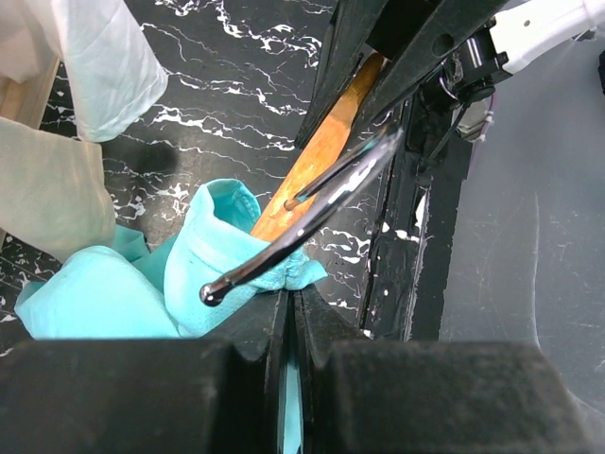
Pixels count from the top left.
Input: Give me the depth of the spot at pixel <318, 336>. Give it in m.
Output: 0.080
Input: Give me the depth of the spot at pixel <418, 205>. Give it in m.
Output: 0.563
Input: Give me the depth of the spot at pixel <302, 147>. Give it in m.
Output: 0.197
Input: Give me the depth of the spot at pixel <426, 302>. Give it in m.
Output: 0.546
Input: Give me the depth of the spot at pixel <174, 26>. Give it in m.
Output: 0.504
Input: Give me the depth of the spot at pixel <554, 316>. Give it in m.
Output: 0.604
